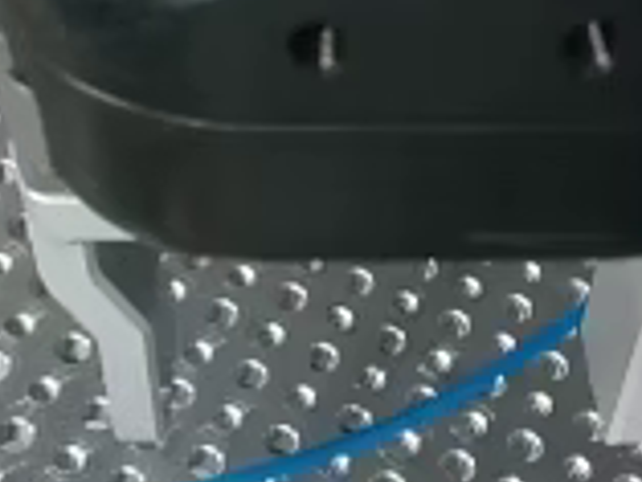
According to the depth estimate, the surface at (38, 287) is 32cm from the camera.
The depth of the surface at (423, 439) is 31cm.
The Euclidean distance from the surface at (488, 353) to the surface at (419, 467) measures 4cm.
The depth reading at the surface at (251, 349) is 31cm.
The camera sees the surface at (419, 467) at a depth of 30cm.
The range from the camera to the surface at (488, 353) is 33cm.
